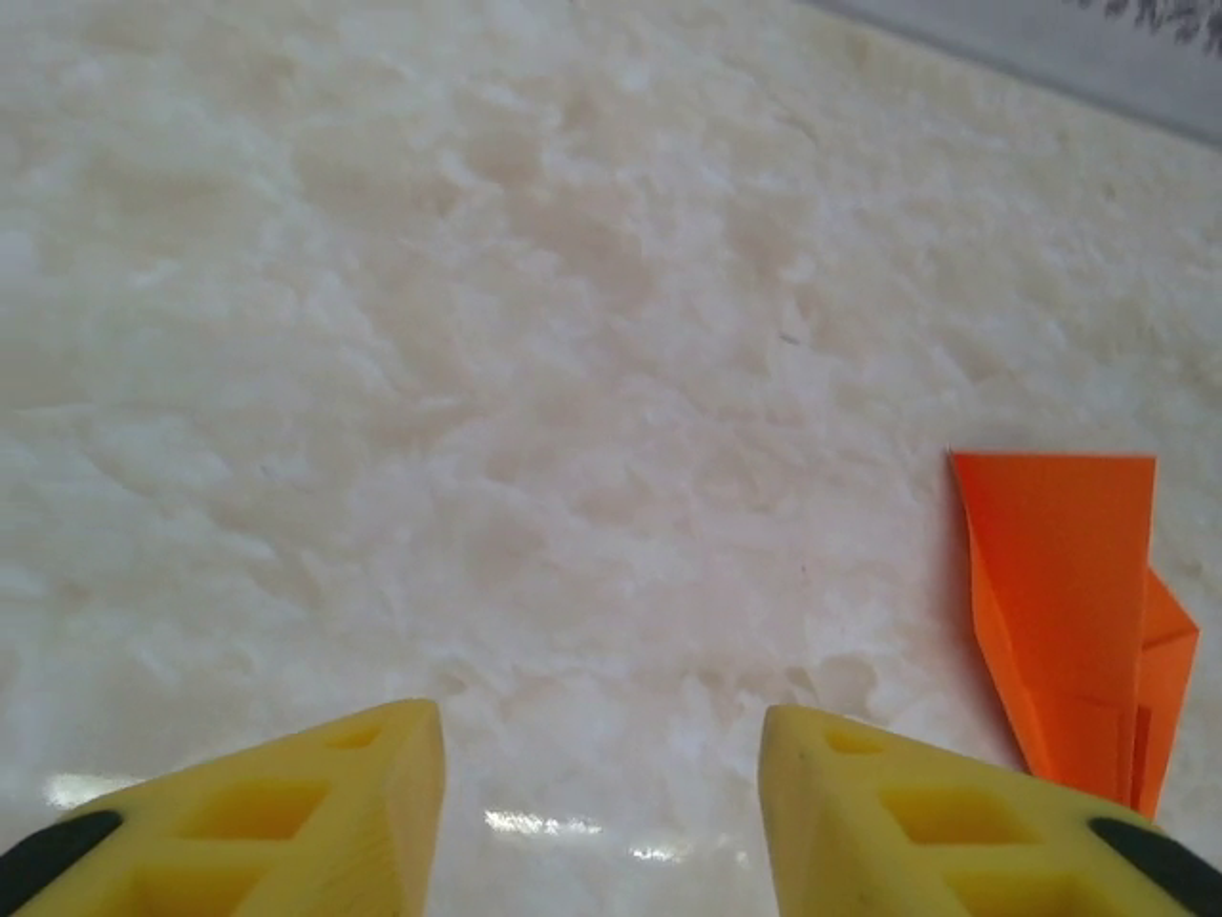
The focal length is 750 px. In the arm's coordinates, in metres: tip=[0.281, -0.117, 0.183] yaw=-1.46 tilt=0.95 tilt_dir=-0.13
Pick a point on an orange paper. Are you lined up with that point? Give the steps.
Orange paper: pixel (1089, 644)
Spot straight below the gripper: (431, 791)
Error right in the picture ~ 0.242 m
Error up in the picture ~ 0.056 m
Picture right, in the arm's axes = (cos(yaw), sin(yaw)) = (cos(-1.46), sin(-1.46)) = (0.111, -0.994)
Picture up, in the arm's axes = (-sin(yaw), cos(yaw)) = (0.994, 0.111)
Move = error right * picture right + error up * picture up = 0.242 * (0.111, -0.994) + 0.056 * (0.994, 0.111) = (0.083, -0.234) m
Goal = tip + move = (0.281, -0.117) + (0.083, -0.234) = (0.364, -0.351) m
Length of the move = sqrt(0.083**2 + (-0.234)**2) = 0.248 m
Lined up (within 0.02 m)? 0.248 >= 0.02, so no
